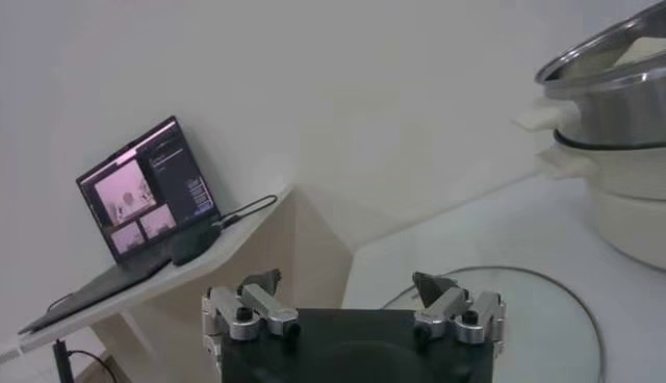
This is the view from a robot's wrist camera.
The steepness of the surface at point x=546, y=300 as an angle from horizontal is 1°.
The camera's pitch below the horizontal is 13°.
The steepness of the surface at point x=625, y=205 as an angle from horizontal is 84°.
